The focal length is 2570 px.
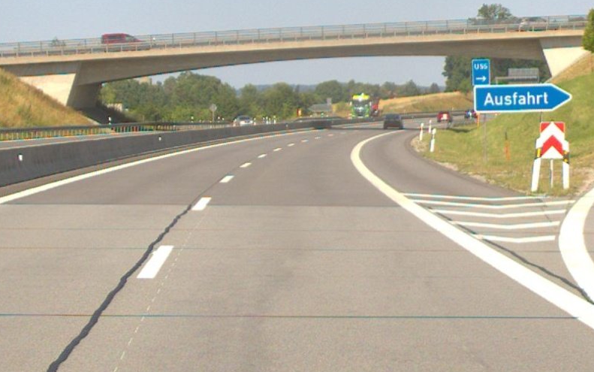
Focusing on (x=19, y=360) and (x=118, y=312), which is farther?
(x=118, y=312)

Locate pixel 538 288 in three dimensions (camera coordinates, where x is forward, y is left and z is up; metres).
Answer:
(22.71, -2.13, -0.90)

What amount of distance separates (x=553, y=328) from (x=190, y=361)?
3.59 metres

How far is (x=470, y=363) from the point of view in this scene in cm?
1586

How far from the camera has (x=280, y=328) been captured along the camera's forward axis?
60.1 ft

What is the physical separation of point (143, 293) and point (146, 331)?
3594 millimetres

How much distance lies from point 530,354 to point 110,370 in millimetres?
2879

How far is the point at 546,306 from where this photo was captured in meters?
20.3

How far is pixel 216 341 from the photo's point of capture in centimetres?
1721

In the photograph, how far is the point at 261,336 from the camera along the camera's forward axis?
57.7 feet

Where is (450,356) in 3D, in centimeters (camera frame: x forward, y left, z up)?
(1625, -97, -107)

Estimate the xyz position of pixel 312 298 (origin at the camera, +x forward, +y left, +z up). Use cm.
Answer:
(2105, -12, -92)

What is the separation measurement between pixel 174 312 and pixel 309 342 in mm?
2579

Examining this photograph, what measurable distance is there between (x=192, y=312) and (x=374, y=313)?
54.6 inches

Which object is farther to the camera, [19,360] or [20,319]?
[20,319]

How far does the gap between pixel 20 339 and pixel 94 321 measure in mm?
1797

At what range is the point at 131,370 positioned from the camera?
15331mm

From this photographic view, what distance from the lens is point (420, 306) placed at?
20180 mm

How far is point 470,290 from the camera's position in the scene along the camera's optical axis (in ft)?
73.4

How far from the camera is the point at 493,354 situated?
1649 cm
